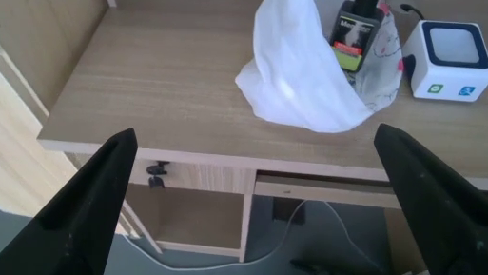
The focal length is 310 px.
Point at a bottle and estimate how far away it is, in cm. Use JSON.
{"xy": [360, 19], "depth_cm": 42.6}
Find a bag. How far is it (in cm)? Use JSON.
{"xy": [300, 91], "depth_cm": 39.4}
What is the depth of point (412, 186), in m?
0.102
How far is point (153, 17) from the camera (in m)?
0.586
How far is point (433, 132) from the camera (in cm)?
44.7
